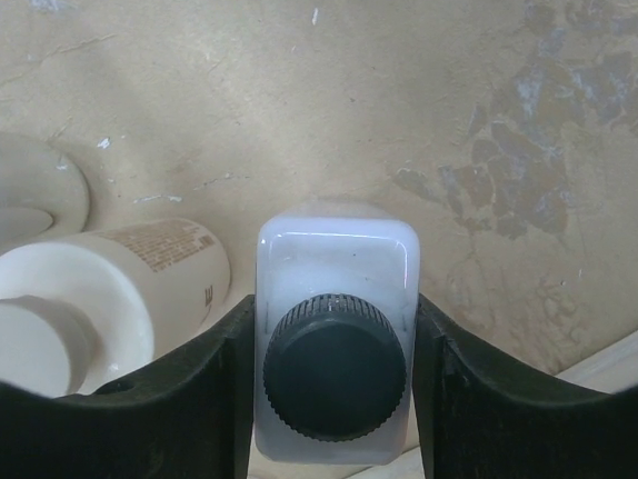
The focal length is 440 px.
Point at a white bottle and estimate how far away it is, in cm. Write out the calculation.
Pixel: (337, 261)
Endpoints: (257, 329), (414, 336)
Apparent size = √((414 − 257)² + (336 − 329)²) = 157 px
True size ≈ 4.6 cm
Depth = focal length × true size / apparent size = 440 × 4.6 / 157 = 12.9 cm
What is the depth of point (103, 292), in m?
0.152
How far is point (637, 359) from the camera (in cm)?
28.0
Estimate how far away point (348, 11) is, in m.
0.260
